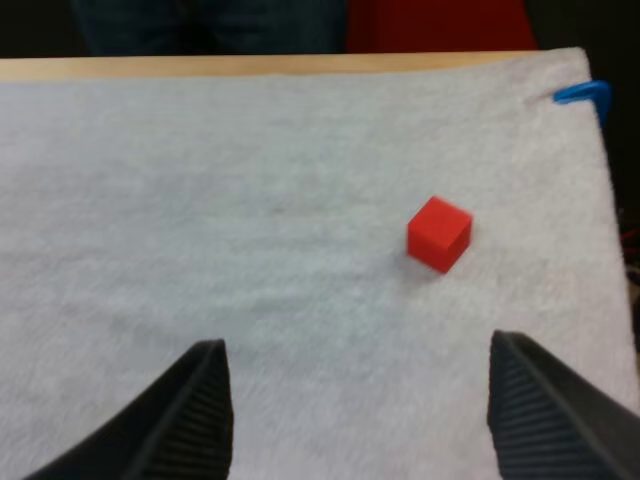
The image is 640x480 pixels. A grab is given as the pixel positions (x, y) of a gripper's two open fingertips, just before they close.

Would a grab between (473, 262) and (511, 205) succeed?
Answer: No

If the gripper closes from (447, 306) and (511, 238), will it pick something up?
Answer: No

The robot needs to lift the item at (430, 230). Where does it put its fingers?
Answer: [[422, 284], [477, 217]]

